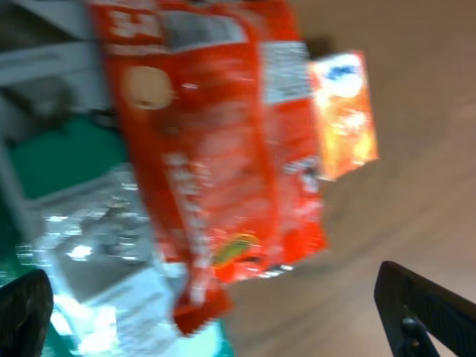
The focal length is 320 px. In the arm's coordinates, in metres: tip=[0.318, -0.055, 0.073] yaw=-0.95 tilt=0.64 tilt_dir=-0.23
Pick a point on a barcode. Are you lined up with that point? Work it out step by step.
Barcode: at (195, 31)
Where the gripper would land, going straight down: (151, 255)
Offset right in the image ≈ 0.018 m
Offset up in the image ≈ 0.097 m
Image right, in the arm's axes = (cos(yaw), sin(yaw)) = (cos(-0.95), sin(-0.95)) = (0.582, -0.813)
Image up, in the arm's axes = (-sin(yaw), cos(yaw)) = (0.813, 0.582)
Move = offset right * image right + offset up * image up = 0.018 * (0.582, -0.813) + 0.097 * (0.813, 0.582) = (0.089, 0.042) m
Goal = tip + move = (0.318, -0.055) + (0.089, 0.042) = (0.407, -0.013) m
Distance to move = sqrt(0.089^2 + 0.042^2) = 0.098 m
Lined up (within 0.02 m)? 0.098 >= 0.02, so no
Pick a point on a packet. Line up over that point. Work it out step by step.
Packet: at (206, 62)
Where the gripper would land, going straight down: (151, 255)
Offset right in the image ≈ 0.023 m
Offset up in the image ≈ 0.083 m
Image right, in the arm's axes = (cos(yaw), sin(yaw)) = (cos(-0.95), sin(-0.95)) = (0.582, -0.813)
Image up, in the arm's axes = (-sin(yaw), cos(yaw)) = (0.813, 0.582)
Move = offset right * image right + offset up * image up = 0.023 * (0.582, -0.813) + 0.083 * (0.813, 0.582) = (0.081, 0.030) m
Goal = tip + move = (0.318, -0.055) + (0.081, 0.030) = (0.399, -0.025) m
Distance to move = sqrt(0.081^2 + 0.030^2) = 0.086 m
Lined up before moving (within 0.02 m)? 0.086 >= 0.02, so no
